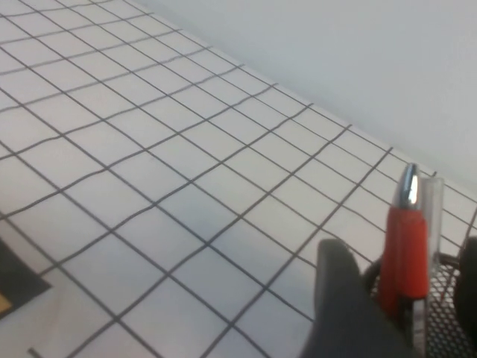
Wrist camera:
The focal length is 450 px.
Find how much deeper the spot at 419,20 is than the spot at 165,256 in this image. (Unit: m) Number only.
0.110
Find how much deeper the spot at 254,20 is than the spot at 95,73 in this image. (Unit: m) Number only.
0.070
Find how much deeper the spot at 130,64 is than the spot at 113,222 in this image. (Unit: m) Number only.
0.147
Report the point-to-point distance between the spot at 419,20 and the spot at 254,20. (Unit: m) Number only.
0.163
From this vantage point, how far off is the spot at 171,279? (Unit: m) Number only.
0.264
